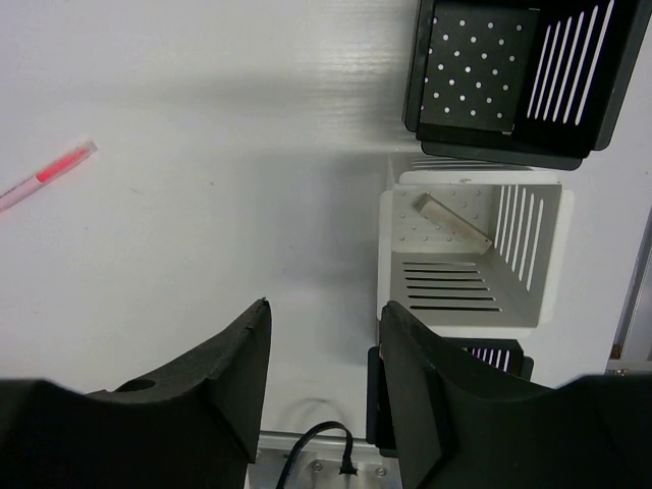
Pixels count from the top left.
Would the white slotted container at column 465, row 292 be on the left or right hand side of a person facing the camera head-on?

Left.

Would the white slotted container at column 465, row 292 get closer to the centre if the camera's view shifted right?

Yes.

